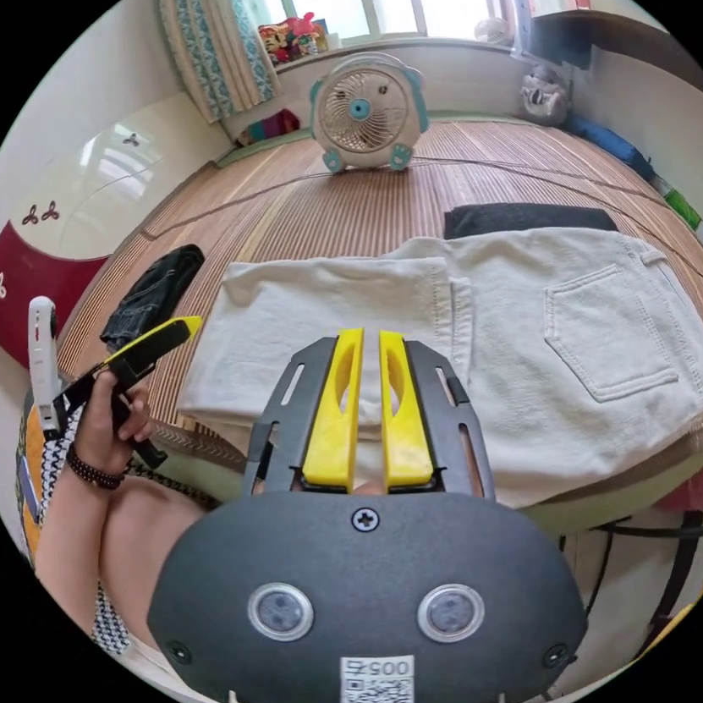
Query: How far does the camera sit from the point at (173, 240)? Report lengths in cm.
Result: 64.7 cm
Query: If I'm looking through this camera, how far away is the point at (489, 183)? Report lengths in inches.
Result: 14.5 in
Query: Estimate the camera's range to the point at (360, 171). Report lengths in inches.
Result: 19.9 in
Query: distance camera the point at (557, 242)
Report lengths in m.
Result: 0.193 m
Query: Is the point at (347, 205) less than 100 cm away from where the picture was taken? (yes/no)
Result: yes
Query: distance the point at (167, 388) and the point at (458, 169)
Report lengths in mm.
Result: 750 mm
